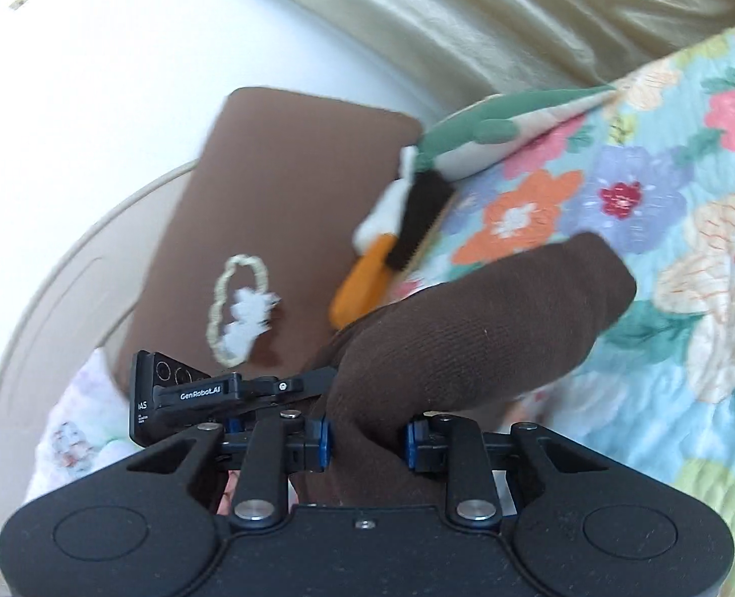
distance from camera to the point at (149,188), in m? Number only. 0.640
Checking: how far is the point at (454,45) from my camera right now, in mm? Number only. 730
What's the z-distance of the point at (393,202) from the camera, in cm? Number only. 59.5
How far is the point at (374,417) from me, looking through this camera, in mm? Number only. 111
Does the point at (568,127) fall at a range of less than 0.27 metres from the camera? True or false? False
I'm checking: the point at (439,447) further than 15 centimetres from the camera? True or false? False
